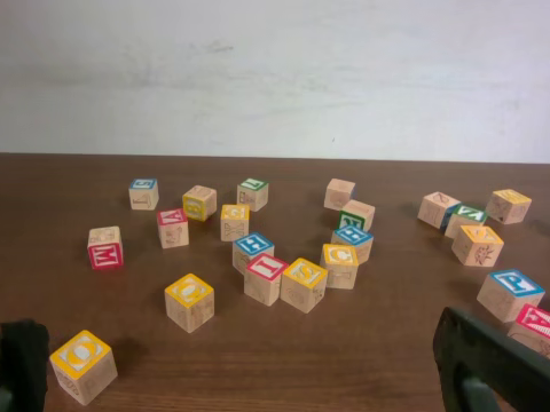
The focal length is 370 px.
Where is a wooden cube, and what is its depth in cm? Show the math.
Location: (83, 361)
Edge pixels: (64, 345), (105, 387)
Size in pixels = √((105 - 64)² + (387 - 345)²) = 59 px
Physical size ≈ 4.1 cm
Depth = focal length · physical size / size in pixels = 370 · 4.1 / 59 = 25.7 cm
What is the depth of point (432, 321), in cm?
32.3
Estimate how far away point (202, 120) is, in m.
0.605
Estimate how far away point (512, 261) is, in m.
0.393
